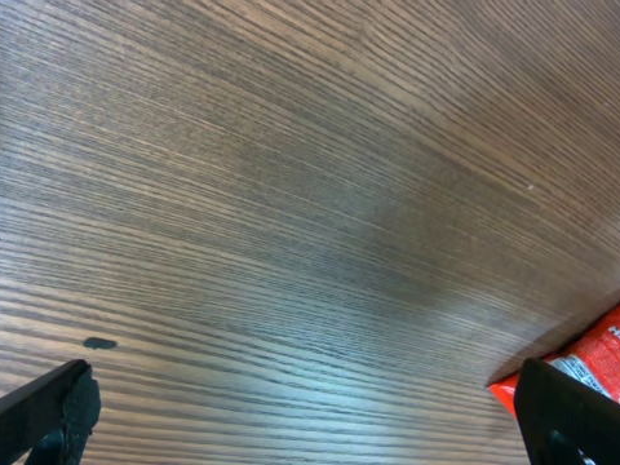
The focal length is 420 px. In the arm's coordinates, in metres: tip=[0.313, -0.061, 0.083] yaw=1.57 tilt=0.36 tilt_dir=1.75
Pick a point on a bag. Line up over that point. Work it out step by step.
Bag: pixel (618, 361)
Going straight down, the gripper lands at: (225, 229)
Offset right in the picture ≈ 0.257 m
Offset up in the picture ≈ -0.121 m
Picture right, in the arm's axes = (cos(yaw), sin(yaw)) = (cos(1.57), sin(1.57)) = (0.001, 1.000)
Picture up, in the arm's axes = (-sin(yaw), cos(yaw)) = (-1.000, 0.001)
Move = offset right · picture right + offset up · picture up = 0.257 · (0.001, 1.000) + (-0.121) · (-1.000, 0.001) = (0.121, 0.257) m
Goal = tip + move = (0.313, -0.061) + (0.121, 0.257) = (0.434, 0.196) m
Distance to move = √(0.121² + 0.257²) = 0.284 m
Lined up before the move (within 0.02 m)? 0.284 ≥ 0.02, so no
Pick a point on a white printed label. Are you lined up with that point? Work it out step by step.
White printed label: pixel (571, 363)
Going straight down, the gripper lands at: (225, 229)
Offset right in the picture ≈ 0.228 m
Offset up in the picture ≈ -0.124 m
Picture right, in the arm's axes = (cos(yaw), sin(yaw)) = (cos(1.57), sin(1.57)) = (0.001, 1.000)
Picture up, in the arm's axes = (-sin(yaw), cos(yaw)) = (-1.000, 0.001)
Move = offset right · picture right + offset up · picture up = 0.228 · (0.001, 1.000) + (-0.124) · (-1.000, 0.001) = (0.124, 0.228) m
Goal = tip + move = (0.313, -0.061) + (0.124, 0.228) = (0.437, 0.167) m
Distance to move = √(0.124² + 0.228²) = 0.260 m
Lined up (within 0.02 m)? 0.260 ≥ 0.02, so no
